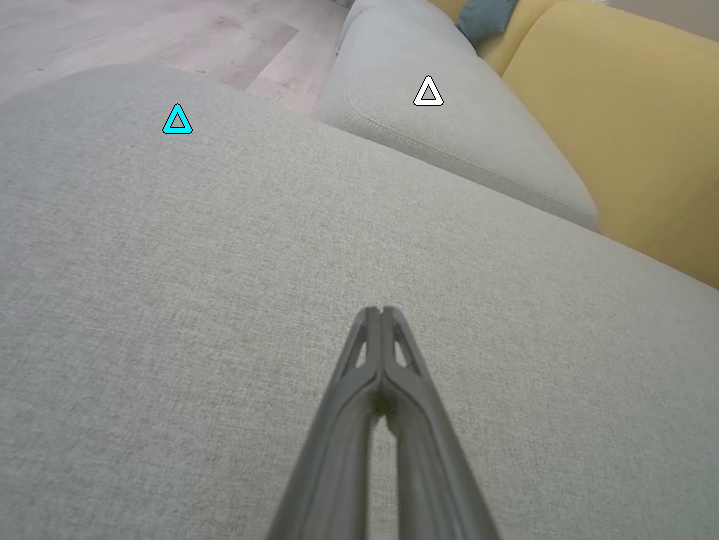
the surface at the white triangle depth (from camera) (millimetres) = 721
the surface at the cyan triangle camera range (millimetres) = 321
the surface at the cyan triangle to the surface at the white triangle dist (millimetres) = 534
